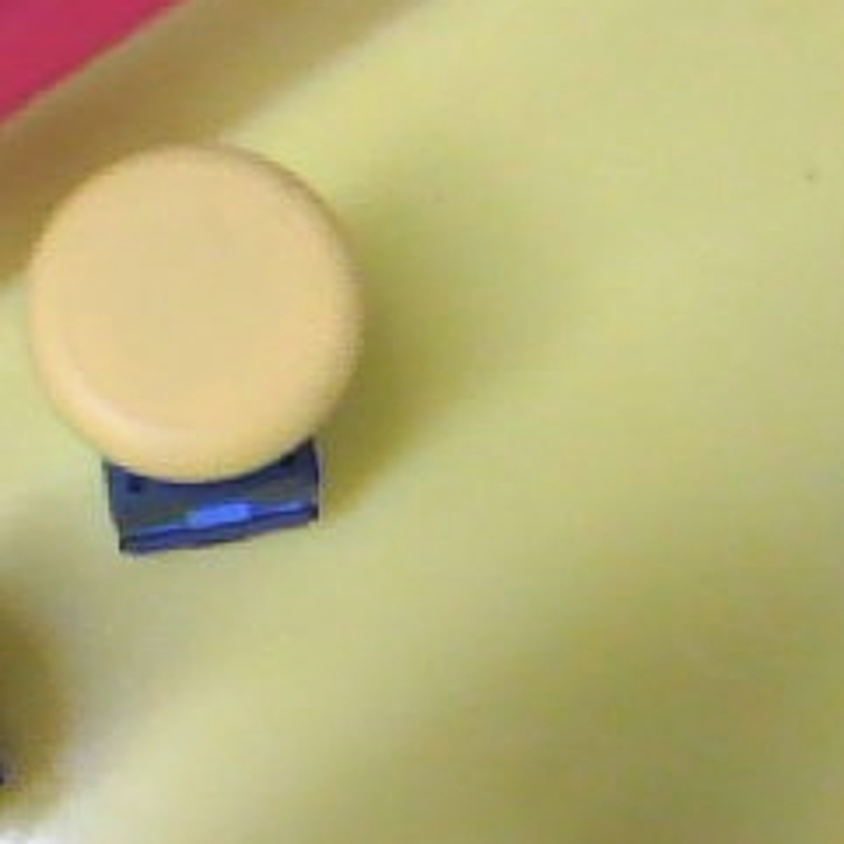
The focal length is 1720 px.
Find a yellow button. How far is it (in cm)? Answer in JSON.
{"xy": [197, 316], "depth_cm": 19.0}
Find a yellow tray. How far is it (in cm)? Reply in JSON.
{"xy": [810, 600], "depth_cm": 26.2}
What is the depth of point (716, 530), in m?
0.264
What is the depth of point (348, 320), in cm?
19.1
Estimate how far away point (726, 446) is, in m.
0.265
